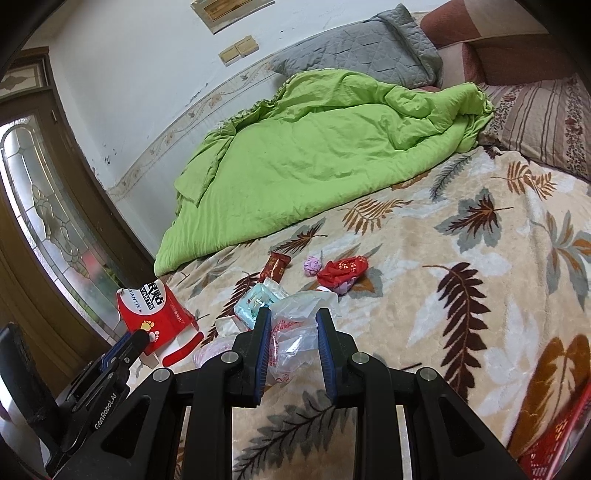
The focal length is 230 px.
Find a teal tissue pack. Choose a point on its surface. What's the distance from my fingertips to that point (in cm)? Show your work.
Where the fingertips would meet: at (293, 318), depth ≈ 12.9 cm
Teal tissue pack: at (257, 300), depth ≈ 28.9 cm
Forward = object depth − fingertip depth = 28.9 − 12.9 = 16.0 cm
Right of the fingertips ≈ -4.5 cm
Down from the fingertips ≈ 2.2 cm
Straight-line distance = √(forward² + right² + down²) = √(16.0² + (-4.5)² + 2.2²) = 16.8 cm
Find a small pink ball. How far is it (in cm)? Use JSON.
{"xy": [311, 266], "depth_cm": 35.8}
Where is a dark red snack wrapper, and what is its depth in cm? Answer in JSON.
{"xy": [274, 266], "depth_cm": 39.8}
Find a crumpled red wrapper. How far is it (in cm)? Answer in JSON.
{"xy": [344, 271], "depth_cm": 29.4}
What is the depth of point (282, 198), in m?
0.584
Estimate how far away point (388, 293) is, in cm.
25.2
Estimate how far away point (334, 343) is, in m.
0.085
